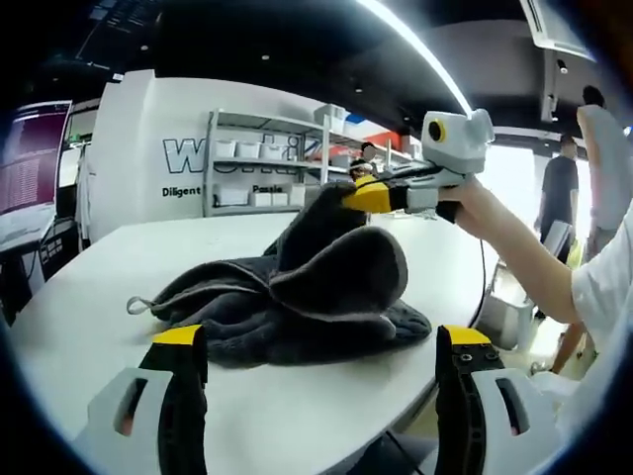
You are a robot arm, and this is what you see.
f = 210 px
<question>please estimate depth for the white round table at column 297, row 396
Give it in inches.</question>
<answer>4.8</answer>
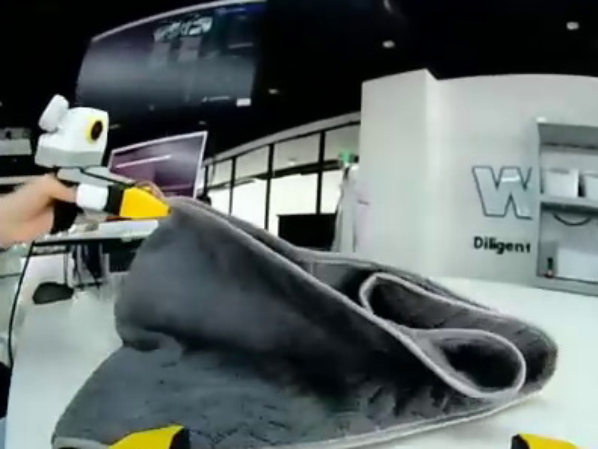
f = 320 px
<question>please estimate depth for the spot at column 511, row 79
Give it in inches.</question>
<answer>90.4</answer>
